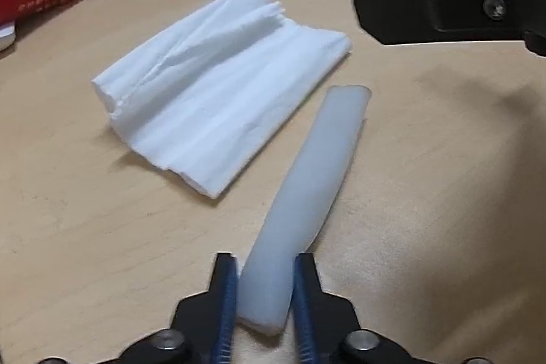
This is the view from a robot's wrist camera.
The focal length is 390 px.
**Question:** distance camera the white foam strip seen at x=311, y=187
In cm, please.
**Answer:** 13.8 centimetres

**Question:** Is the white foam strip seen at x=311, y=187's width under 4 centimetres?
**Answer:** yes

**Question:** Find the distance between the wooden table seen at x=450, y=231 and the camera. In cm, please.
**Answer:** 13.7 centimetres

**Question:** How far does the camera sit from the folded white cloth seen at x=223, y=86, in cm?
**Answer:** 17.3 centimetres

